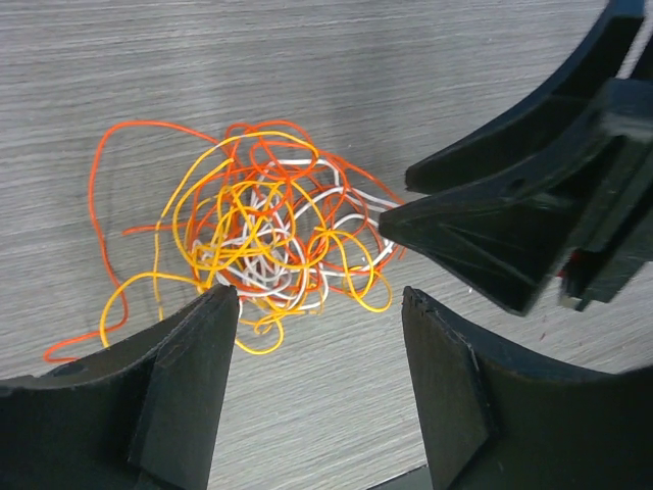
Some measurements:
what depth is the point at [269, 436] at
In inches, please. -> 10.6 inches.
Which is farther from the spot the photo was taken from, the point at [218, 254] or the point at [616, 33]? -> The point at [218, 254].
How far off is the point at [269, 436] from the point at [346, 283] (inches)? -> 4.6 inches.
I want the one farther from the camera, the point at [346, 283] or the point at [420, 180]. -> The point at [346, 283].
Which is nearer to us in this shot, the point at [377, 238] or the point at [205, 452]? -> The point at [205, 452].
